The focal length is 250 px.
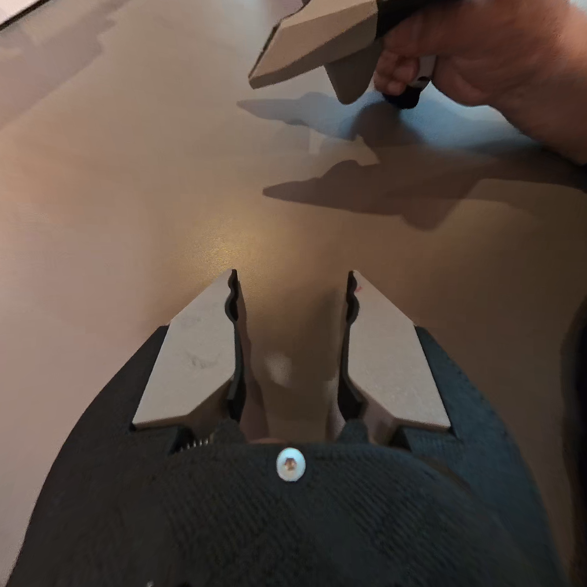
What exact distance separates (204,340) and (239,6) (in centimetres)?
31.4

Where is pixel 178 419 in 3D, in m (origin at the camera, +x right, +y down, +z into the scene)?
(-0.029, 0.031, 0.062)

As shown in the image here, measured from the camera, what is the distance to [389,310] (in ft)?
0.323

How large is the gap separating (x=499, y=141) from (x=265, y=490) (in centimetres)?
31.8

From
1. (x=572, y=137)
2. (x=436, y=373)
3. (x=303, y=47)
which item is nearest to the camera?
(x=436, y=373)

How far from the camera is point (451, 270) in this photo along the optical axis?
0.600 ft

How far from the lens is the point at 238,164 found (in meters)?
0.182

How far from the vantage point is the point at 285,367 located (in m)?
0.149

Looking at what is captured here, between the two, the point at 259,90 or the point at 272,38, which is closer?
the point at 272,38

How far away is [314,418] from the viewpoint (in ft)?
0.471

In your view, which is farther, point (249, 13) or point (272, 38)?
point (249, 13)

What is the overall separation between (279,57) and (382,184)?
112 millimetres

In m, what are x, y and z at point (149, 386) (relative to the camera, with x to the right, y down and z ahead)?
(-0.040, 0.026, 0.069)

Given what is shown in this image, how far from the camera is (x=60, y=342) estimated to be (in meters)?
0.136

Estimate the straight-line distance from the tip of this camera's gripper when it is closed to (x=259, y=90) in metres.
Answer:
0.163

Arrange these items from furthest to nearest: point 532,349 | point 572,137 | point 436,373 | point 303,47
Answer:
1. point 572,137
2. point 532,349
3. point 303,47
4. point 436,373

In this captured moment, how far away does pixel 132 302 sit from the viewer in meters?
0.147

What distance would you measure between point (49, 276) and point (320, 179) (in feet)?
0.610

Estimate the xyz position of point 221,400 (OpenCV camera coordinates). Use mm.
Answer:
(-20, 30, 68)

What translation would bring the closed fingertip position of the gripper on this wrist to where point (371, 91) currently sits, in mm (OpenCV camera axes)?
(70, -166, 68)

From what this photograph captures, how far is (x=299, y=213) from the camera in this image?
178 millimetres

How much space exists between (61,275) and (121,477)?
146 mm

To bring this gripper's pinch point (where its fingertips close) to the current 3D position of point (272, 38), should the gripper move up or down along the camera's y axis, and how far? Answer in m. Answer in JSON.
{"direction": "up", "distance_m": 0.106}

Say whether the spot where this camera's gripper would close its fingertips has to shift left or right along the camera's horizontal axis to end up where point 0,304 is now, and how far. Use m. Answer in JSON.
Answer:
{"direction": "left", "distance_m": 0.163}

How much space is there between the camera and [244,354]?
0.148m

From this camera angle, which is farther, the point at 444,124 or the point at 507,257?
the point at 444,124

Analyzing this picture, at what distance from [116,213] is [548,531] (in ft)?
0.720
